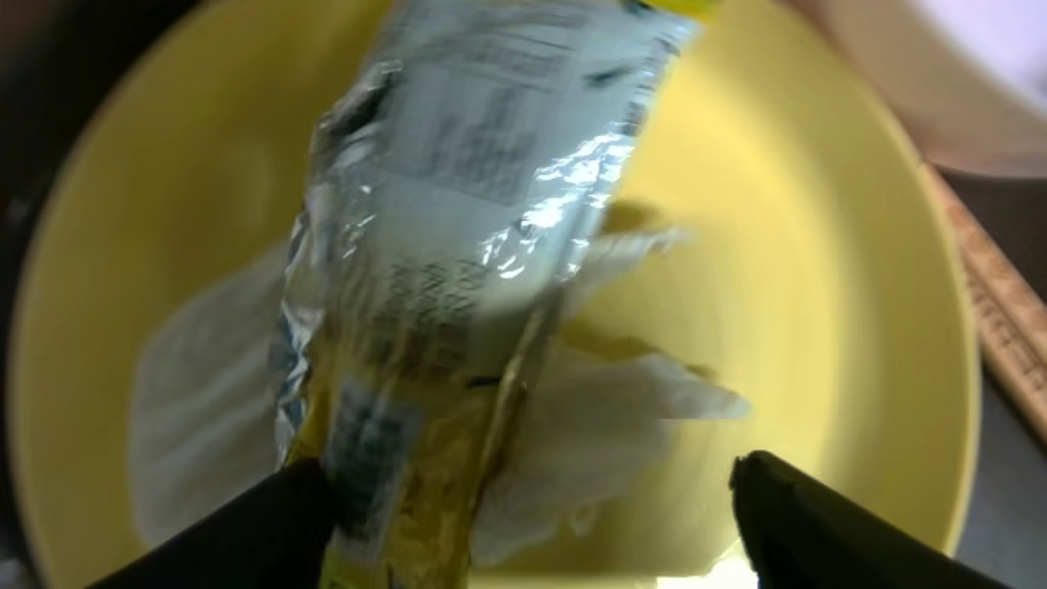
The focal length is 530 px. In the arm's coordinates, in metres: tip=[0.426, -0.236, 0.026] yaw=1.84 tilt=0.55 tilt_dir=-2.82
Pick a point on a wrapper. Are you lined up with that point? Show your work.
Wrapper: pixel (422, 350)
Spot straight below the gripper: (525, 463)
Error right in the picture: about -0.014 m
Error up in the picture: about 0.024 m
Picture right, in the arm's axes = (cos(yaw), sin(yaw)) = (cos(1.84), sin(1.84)) = (-0.266, 0.964)
Picture up, in the arm's axes = (-sin(yaw), cos(yaw)) = (-0.964, -0.266)
Move = error right * picture right + error up * picture up = -0.014 * (-0.266, 0.964) + 0.024 * (-0.964, -0.266) = (-0.019, -0.020) m
Goal = tip + move = (0.426, -0.236) + (-0.019, -0.020) = (0.407, -0.256) m
Distance to move = sqrt((-0.019)^2 + (-0.020)^2) = 0.028 m
Lined up (within 0.02 m)? 0.028 >= 0.02, so no
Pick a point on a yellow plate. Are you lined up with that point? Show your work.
Yellow plate: pixel (805, 301)
Spot straight below the gripper: (525, 463)
Error right in the picture: about 0.061 m
Error up in the picture: about 0.035 m
Picture right, in the arm's axes = (cos(yaw), sin(yaw)) = (cos(1.84), sin(1.84)) = (-0.266, 0.964)
Picture up, in the arm's axes = (-sin(yaw), cos(yaw)) = (-0.964, -0.266)
Move = error right * picture right + error up * picture up = 0.061 * (-0.266, 0.964) + 0.035 * (-0.964, -0.266) = (-0.050, 0.049) m
Goal = tip + move = (0.426, -0.236) + (-0.050, 0.049) = (0.376, -0.187) m
Distance to move = sqrt((-0.050)^2 + 0.049^2) = 0.070 m
Lined up (within 0.02 m)? 0.070 >= 0.02, so no
